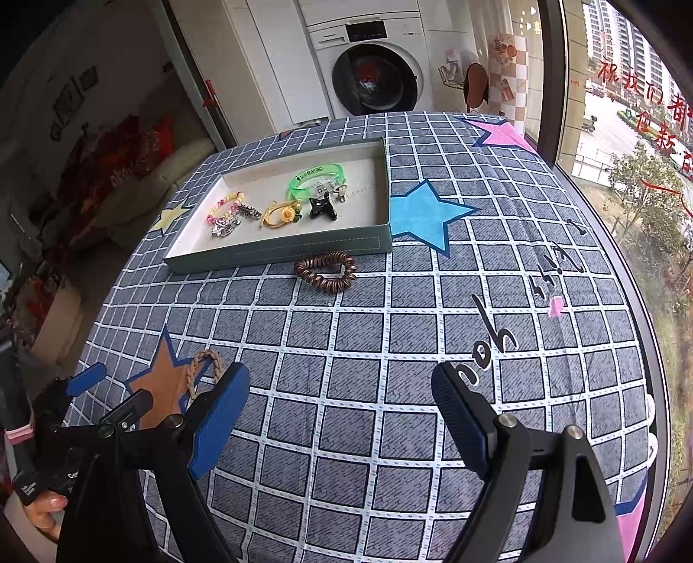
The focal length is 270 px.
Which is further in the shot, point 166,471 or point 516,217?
point 516,217

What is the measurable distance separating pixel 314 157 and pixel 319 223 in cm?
15.8

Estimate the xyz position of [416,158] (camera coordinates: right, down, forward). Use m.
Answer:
(0.115, -0.203, 0.346)

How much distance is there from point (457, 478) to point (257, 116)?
144.7 cm

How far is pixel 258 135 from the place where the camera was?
44.81 inches

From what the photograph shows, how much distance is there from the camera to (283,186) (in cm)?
37.2

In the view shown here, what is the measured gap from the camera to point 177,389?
0.721 ft

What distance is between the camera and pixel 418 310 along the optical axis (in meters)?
0.210

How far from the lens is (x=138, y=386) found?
233 mm

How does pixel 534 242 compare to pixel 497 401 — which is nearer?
pixel 497 401

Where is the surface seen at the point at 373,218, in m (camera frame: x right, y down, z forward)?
(0.038, -0.085, 0.283)

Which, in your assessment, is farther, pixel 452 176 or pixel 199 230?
pixel 199 230

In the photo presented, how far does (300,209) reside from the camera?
0.316 meters

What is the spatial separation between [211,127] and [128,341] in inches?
53.46

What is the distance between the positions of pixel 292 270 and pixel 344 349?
0.107m

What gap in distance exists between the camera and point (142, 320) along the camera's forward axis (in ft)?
0.959

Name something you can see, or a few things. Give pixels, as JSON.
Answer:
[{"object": "coiled copper-brown hair tie", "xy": [326, 271]}]

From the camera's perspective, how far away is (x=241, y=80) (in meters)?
0.885
